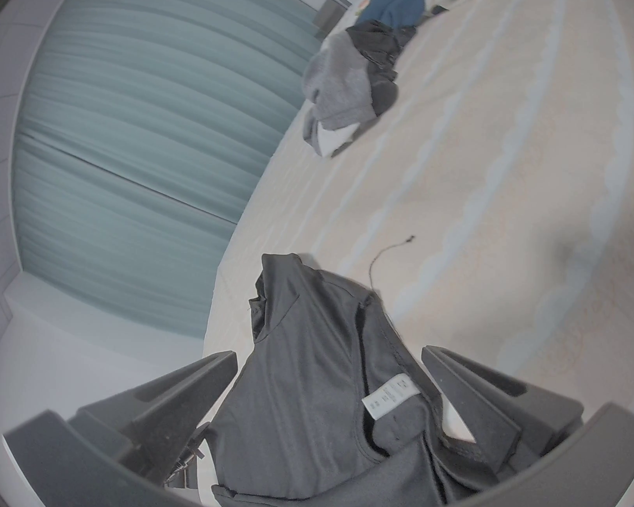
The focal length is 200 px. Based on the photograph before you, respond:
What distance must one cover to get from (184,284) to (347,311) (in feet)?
7.024

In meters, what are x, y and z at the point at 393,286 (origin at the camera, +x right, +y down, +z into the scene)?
(0.061, 0.027, 0.156)

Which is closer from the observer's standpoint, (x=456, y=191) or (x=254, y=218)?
(x=456, y=191)

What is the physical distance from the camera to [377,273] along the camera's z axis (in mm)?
175

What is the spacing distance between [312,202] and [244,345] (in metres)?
0.323

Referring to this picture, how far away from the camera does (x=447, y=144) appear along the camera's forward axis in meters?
0.147

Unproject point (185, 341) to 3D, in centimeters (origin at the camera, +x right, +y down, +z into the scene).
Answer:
(-159.2, 106.6, 209.5)

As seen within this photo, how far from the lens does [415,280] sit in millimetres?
141

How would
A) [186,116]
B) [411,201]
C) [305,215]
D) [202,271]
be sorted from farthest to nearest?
[202,271] > [186,116] > [305,215] > [411,201]

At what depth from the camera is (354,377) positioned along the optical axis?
0.148 meters

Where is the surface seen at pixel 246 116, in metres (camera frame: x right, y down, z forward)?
(-0.492, -0.942, 1.202)

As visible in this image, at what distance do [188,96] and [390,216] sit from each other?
5.237 ft

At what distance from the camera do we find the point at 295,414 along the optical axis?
18.7 cm

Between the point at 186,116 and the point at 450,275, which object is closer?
the point at 450,275

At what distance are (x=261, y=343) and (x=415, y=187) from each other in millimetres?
312

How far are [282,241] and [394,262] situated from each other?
27.8 centimetres

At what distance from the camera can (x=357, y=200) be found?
0.234 metres

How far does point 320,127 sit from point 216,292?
3.297ft

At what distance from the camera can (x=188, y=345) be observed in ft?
6.871

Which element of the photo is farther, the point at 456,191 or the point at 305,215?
the point at 305,215

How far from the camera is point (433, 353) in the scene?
0.079 meters

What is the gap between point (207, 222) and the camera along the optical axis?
1.534 m

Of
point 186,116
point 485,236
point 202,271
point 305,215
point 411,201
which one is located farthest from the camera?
point 202,271
